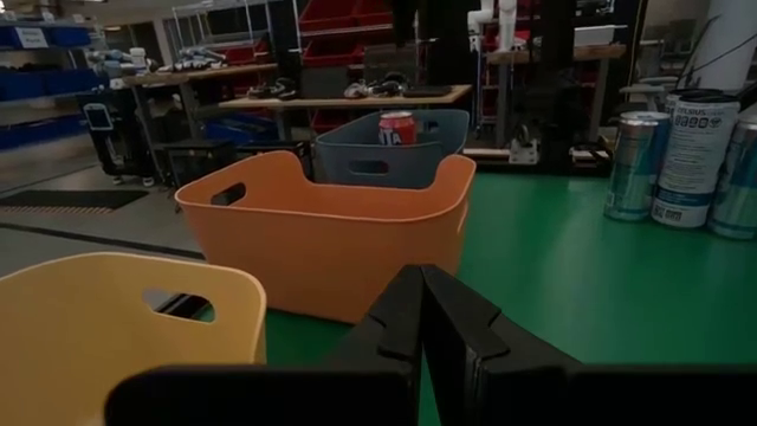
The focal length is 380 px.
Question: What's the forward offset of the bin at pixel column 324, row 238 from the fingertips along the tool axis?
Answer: approx. 19.6 centimeters

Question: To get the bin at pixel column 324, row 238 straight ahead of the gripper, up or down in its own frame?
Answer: down

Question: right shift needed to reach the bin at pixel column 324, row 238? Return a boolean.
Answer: false

